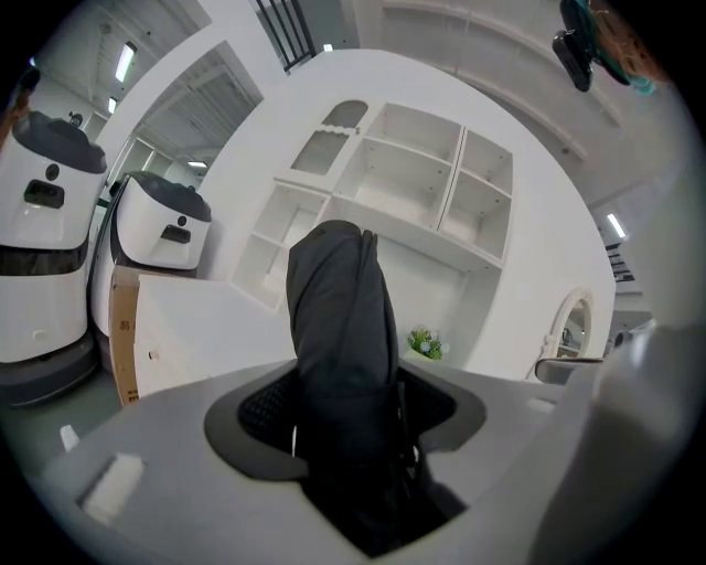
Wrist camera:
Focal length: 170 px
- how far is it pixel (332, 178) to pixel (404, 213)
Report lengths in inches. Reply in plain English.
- About 15.7 inches apart.
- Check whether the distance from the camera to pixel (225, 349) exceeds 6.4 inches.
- yes
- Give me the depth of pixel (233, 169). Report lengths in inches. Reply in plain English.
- Its depth is about 39.7 inches.
